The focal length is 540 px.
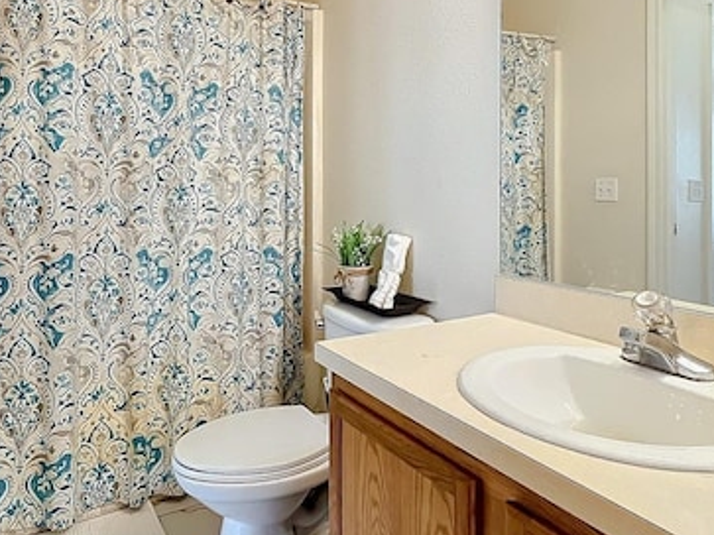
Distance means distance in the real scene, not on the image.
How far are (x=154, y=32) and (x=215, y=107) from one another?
323 millimetres

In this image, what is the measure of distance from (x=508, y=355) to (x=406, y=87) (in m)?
0.98

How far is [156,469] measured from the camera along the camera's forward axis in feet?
6.38

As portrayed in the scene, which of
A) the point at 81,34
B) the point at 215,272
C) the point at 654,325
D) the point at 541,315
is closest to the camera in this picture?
the point at 654,325

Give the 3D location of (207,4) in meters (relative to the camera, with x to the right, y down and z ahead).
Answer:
(-0.55, -0.96, 1.84)

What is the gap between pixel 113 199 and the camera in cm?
175

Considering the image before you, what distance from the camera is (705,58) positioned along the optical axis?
3.46ft

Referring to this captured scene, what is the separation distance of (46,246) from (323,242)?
1.02m

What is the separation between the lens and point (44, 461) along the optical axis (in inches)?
68.1

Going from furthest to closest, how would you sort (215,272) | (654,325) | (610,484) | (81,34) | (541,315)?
(215,272), (81,34), (541,315), (654,325), (610,484)

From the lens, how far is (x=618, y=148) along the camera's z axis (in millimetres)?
1216

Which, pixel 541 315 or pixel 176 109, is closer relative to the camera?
pixel 541 315

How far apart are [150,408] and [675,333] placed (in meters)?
1.62

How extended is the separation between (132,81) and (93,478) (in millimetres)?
1350

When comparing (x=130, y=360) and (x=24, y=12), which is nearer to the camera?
(x=24, y=12)

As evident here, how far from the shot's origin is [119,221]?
1765mm

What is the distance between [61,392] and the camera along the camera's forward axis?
68.0 inches

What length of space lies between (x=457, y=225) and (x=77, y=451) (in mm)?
1432

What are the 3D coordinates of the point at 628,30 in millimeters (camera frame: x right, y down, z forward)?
(577, -514, 1158)

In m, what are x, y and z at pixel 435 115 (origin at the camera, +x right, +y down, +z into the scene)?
(0.23, -0.46, 1.58)

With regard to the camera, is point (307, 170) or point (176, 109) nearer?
point (176, 109)

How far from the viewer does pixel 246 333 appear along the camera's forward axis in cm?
208

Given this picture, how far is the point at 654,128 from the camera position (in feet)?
3.76
